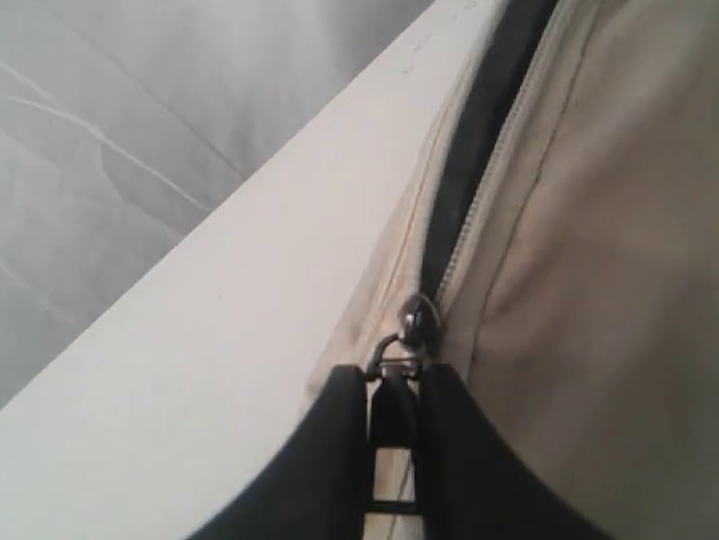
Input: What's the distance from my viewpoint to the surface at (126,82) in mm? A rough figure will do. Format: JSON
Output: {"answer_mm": 538}
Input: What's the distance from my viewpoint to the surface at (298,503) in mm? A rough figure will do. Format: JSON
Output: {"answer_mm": 76}
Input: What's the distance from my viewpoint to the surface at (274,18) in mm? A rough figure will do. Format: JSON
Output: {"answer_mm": 563}
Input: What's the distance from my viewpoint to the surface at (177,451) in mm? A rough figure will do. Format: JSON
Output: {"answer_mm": 440}
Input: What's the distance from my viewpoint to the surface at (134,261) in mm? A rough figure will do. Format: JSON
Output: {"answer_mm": 638}
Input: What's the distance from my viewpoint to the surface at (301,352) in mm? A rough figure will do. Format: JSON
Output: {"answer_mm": 431}
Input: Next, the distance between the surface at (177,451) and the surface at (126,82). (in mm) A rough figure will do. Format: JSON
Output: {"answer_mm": 295}
